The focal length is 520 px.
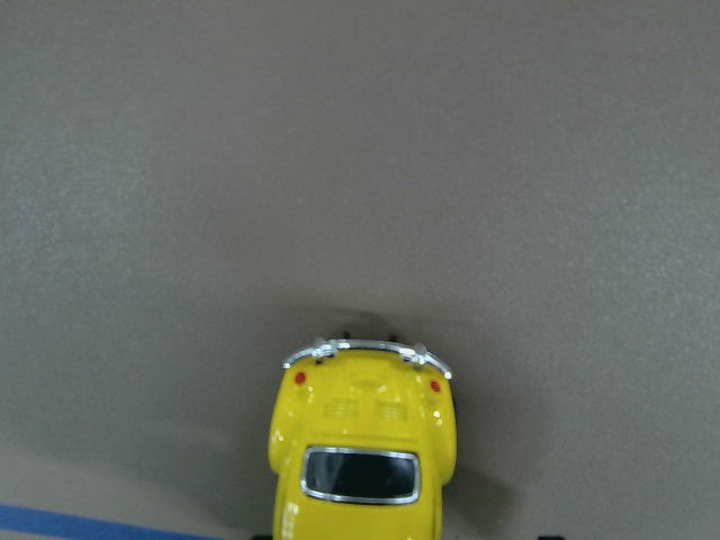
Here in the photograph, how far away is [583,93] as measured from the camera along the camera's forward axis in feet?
0.41

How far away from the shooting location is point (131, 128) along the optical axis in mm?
133

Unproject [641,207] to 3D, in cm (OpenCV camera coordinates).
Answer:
(7.1, -1.5, 13.1)

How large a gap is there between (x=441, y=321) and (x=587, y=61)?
7.3cm

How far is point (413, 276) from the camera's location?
0.14 m

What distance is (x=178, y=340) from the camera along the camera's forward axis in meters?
0.15

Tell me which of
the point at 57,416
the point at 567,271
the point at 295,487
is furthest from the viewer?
the point at 57,416

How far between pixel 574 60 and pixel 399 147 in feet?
0.15

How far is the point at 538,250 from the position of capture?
0.14m

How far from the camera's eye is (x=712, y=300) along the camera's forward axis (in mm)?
136

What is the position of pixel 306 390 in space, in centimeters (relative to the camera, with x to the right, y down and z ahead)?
(-1.3, 2.9, 12.4)

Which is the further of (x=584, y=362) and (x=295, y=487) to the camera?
(x=584, y=362)

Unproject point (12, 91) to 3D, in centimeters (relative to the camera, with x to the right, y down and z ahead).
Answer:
(-8.9, -4.5, 13.2)

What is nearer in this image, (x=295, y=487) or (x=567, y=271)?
(x=295, y=487)

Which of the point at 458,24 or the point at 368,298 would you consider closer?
the point at 458,24

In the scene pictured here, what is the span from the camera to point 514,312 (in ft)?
0.46

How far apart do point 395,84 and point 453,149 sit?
2.1 cm

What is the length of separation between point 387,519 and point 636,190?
99 millimetres

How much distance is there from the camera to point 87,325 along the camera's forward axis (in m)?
0.15

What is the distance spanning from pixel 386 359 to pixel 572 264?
55 millimetres

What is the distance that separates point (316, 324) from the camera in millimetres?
145

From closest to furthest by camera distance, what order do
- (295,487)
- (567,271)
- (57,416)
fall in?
(295,487), (567,271), (57,416)

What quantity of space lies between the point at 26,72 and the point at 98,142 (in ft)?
0.08
